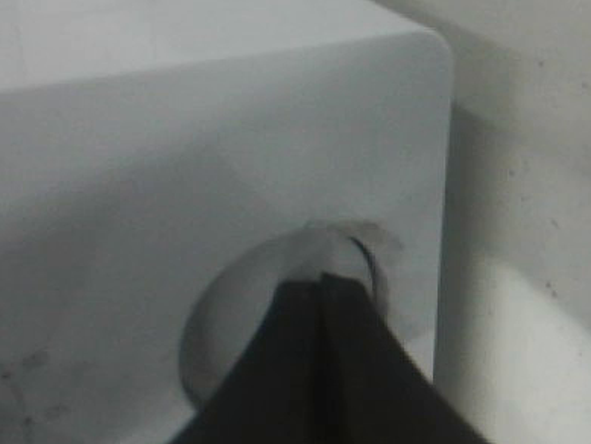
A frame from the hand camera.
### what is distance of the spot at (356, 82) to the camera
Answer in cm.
approximately 11.3cm

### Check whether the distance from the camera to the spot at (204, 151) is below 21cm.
yes

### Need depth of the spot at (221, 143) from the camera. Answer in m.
approximately 0.107m

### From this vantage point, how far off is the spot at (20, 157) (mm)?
approximately 96mm

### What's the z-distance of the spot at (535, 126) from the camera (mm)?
approximately 129mm

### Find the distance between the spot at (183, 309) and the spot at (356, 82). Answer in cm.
approximately 4.3cm

